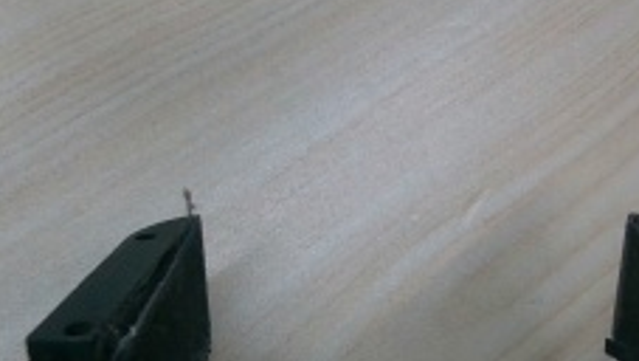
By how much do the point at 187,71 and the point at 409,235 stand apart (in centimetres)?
5.8

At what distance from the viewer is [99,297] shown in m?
0.070

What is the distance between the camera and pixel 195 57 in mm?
134

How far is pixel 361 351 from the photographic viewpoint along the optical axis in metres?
0.111

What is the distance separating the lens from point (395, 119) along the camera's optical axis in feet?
0.429

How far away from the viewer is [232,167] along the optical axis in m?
0.124

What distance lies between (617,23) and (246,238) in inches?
4.05

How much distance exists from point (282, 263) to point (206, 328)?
19 mm

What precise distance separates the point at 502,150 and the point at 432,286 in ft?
0.113

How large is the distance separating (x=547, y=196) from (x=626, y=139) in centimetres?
2.5

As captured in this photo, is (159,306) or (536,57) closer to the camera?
(159,306)

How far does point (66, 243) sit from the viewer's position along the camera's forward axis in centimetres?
11.6

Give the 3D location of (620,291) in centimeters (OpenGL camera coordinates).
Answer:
(4.7, -1.7, -9.2)

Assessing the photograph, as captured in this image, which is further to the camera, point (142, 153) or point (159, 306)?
point (142, 153)

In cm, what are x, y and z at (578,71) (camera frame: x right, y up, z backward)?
(6.0, 2.5, -13.9)

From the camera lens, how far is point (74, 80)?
13.0 cm

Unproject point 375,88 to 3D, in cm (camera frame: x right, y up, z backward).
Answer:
(1.3, 2.0, -13.4)

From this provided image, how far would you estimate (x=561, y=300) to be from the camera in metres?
0.117

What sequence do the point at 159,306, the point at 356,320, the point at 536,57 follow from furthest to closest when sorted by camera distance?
the point at 536,57
the point at 356,320
the point at 159,306

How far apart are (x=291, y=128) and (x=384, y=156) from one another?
20 mm

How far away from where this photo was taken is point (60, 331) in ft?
0.212

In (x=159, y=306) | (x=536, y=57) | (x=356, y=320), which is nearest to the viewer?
(x=159, y=306)

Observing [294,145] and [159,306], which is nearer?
[159,306]
